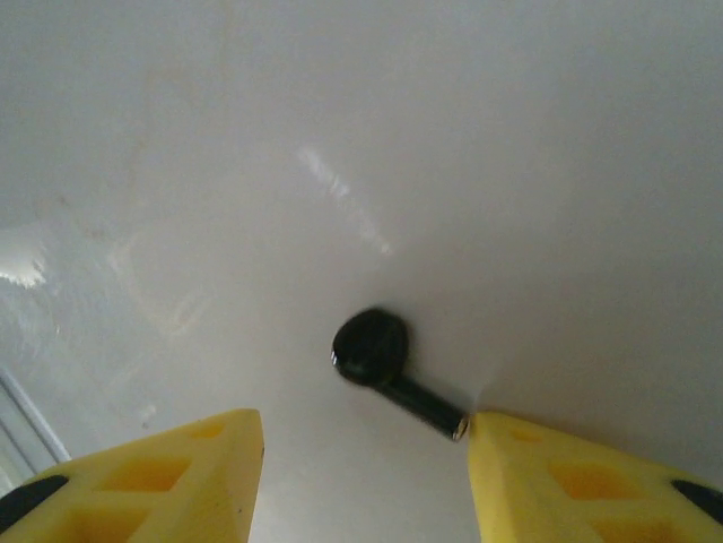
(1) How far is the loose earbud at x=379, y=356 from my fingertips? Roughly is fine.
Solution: The loose earbud at x=379, y=356 is 2 cm away.
